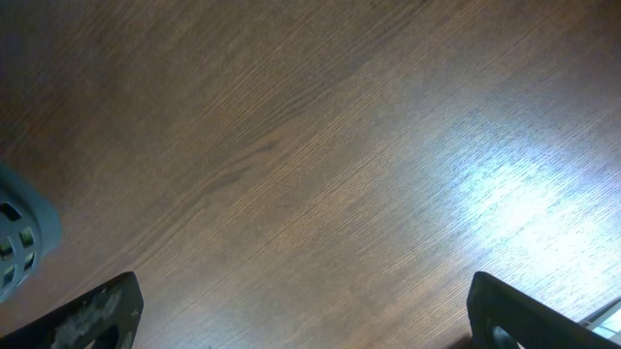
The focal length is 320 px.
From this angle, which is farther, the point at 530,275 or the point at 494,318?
the point at 530,275

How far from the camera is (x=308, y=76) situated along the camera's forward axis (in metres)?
0.301

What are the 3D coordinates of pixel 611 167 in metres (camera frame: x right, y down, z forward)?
(0.305, -0.006, 0.313)

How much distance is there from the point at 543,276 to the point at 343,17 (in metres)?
0.346

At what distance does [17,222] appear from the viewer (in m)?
0.292

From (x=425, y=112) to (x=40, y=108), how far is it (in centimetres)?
38.5

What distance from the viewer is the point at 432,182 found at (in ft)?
1.053

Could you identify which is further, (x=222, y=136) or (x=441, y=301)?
(x=441, y=301)

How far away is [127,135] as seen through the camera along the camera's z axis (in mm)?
319

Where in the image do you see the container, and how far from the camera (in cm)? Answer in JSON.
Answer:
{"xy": [19, 233], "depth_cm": 28.9}

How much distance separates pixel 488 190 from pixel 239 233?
0.867 feet

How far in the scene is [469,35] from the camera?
28.9 cm

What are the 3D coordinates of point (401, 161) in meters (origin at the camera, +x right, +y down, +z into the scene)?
(0.094, -0.012, 0.317)

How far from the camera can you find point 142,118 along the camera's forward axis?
0.315m

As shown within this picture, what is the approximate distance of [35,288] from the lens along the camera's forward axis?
14.29 inches

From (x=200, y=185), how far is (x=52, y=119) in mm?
163

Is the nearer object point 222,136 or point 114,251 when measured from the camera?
point 222,136

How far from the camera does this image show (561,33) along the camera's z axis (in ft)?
0.938
